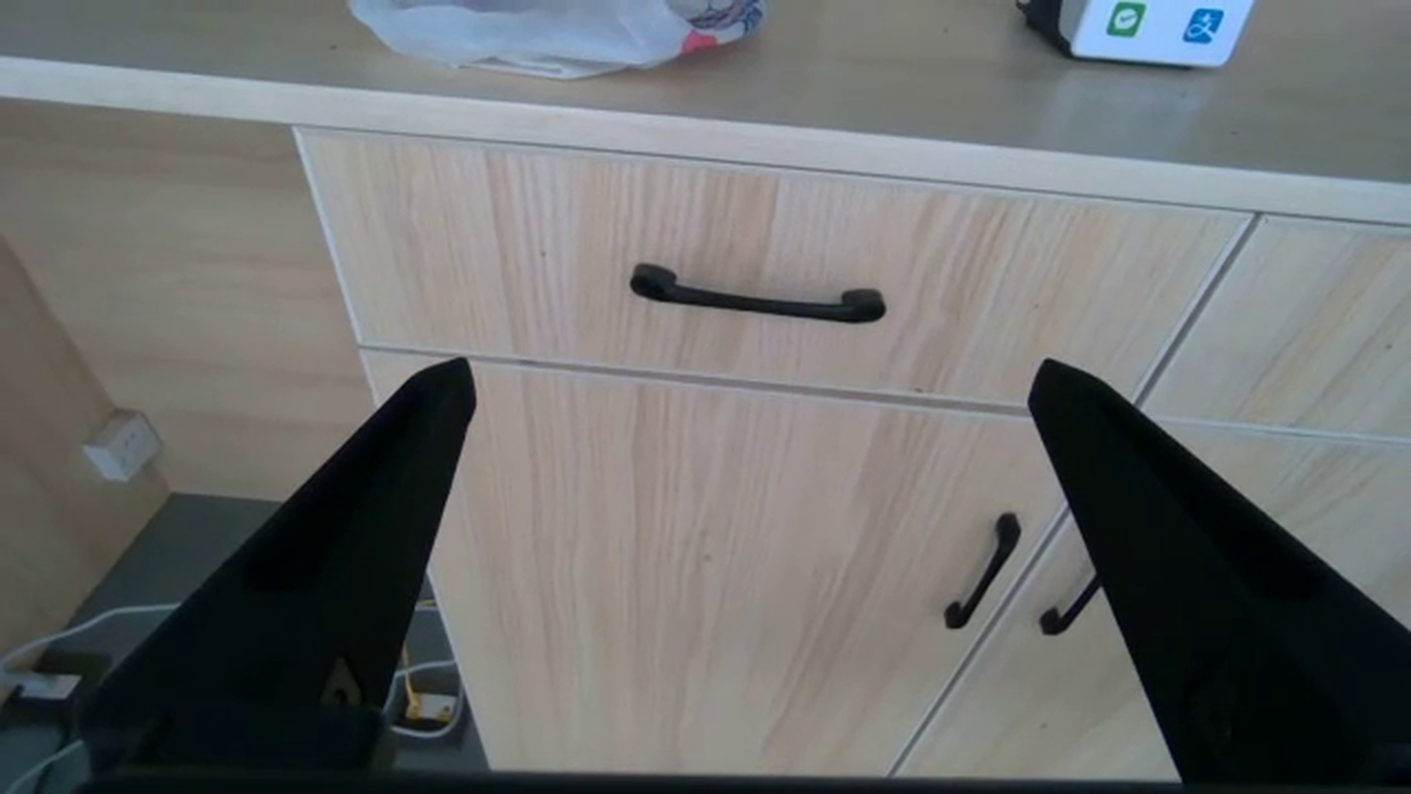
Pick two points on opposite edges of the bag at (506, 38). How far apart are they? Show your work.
Real span ≈ 17.1 cm
Opposite edges: (380, 38), (739, 38)
Apparent span = 739 − 380 = 359 px
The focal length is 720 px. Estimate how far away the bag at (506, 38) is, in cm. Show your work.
Depth = focal length × real span / apparent span = 720 × 17.1 / 359 = 34.3 cm
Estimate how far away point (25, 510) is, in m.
1.032
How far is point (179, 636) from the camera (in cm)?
7.0
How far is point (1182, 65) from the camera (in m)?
0.419
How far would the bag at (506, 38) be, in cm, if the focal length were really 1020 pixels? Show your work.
Depth = focal length × real span / apparent span = 1020 × 17.1 / 359 = 48.6 cm
